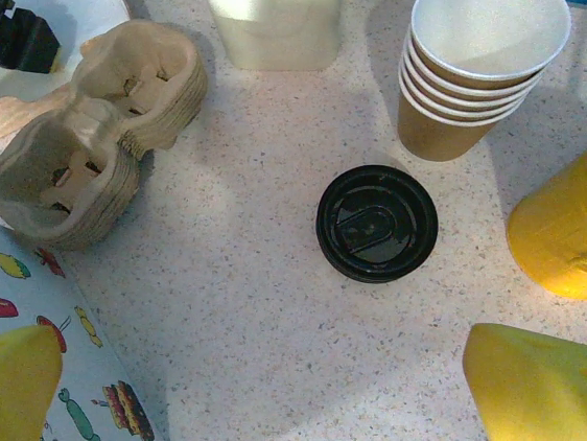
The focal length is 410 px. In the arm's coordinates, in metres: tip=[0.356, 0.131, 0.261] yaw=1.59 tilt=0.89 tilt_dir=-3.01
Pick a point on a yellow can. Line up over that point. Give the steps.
Yellow can: at (548, 221)
Going straight down, the gripper lands at: (304, 369)
Gap right in the picture ≈ 0.170 m
Gap up in the picture ≈ 0.088 m
Picture right, in the arm's axes = (cos(yaw), sin(yaw)) = (cos(1.59), sin(1.59)) = (-0.019, 1.000)
Picture up, in the arm's axes = (-sin(yaw), cos(yaw)) = (-1.000, -0.019)
Move = gap right × picture right + gap up × picture up = 0.170 × (-0.019, 1.000) + 0.088 × (-1.000, -0.019) = (-0.091, 0.168) m
Target = tip + move = (0.356, 0.131) + (-0.091, 0.168) = (0.265, 0.299) m
Length of the move = √((-0.091)² + 0.168²) = 0.191 m
Lined up already (within 0.02 m)? 0.191 ≥ 0.02, so no
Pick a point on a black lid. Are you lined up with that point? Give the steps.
Black lid: at (376, 224)
Going straight down, the gripper lands at: (304, 369)
Gap right in the picture ≈ 0.063 m
Gap up in the picture ≈ 0.105 m
Picture right, in the arm's axes = (cos(yaw), sin(yaw)) = (cos(1.59), sin(1.59)) = (-0.019, 1.000)
Picture up, in the arm's axes = (-sin(yaw), cos(yaw)) = (-1.000, -0.019)
Move = gap right × picture right + gap up × picture up = 0.063 × (-0.019, 1.000) + 0.105 × (-1.000, -0.019) = (-0.106, 0.061) m
Target = tip + move = (0.356, 0.131) + (-0.106, 0.061) = (0.250, 0.192) m
Length of the move = √((-0.106)² + 0.061²) = 0.122 m
Lined up (within 0.02 m)? 0.122 ≥ 0.02, so no
